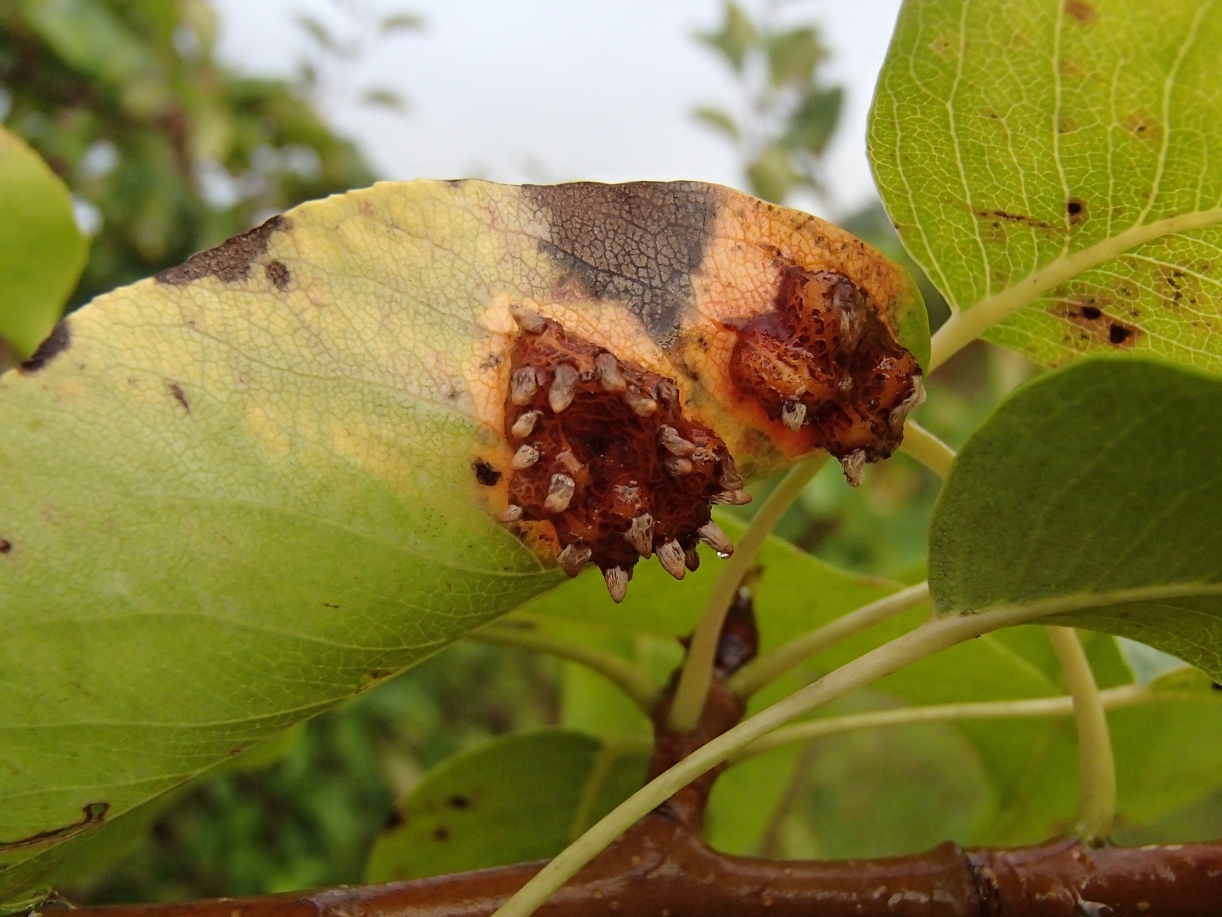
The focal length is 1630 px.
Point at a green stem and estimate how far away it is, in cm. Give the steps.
Location: (946, 714)
Opposite edges: (730, 762), (1174, 696)
Size in the image = sqrt((1174 - 730)^2 + (762 - 696)^2) = 449 px
Actual size ≈ 3.2 cm
Depth = focal length * actual size / size in the image = 1630 * 3.2 / 449 = 11.6 cm
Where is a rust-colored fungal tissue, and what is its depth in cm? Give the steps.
Location: (608, 458)
Opposite edges: (516, 310), (697, 564)
Size in the image = sqrt((697 - 516)^2 + (564 - 310)^2) = 312 px
Actual size ≈ 1.7 cm
Depth = focal length * actual size / size in the image = 1630 * 1.7 / 312 = 8.9 cm
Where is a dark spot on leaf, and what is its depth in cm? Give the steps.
Location: (632, 242)
Opposite edges: (522, 191), (696, 269)
Size in the image = sqrt((696 - 522)^2 + (269 - 191)^2) = 191 px
Actual size ≈ 1.0 cm
Depth = focal length * actual size / size in the image = 1630 * 1.0 / 191 = 8.5 cm
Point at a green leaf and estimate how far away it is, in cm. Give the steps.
Location: (507, 803)
Opposite edges: (371, 855), (647, 750)
Size in the image = sqrt((647 - 371)^2 + (855 - 750)^2) = 295 px
Actual size ≈ 2.4 cm
Depth = focal length * actual size / size in the image = 1630 * 2.4 / 295 = 13.3 cm
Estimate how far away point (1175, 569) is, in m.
0.082
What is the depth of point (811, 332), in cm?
9.0
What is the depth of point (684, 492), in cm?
8.7
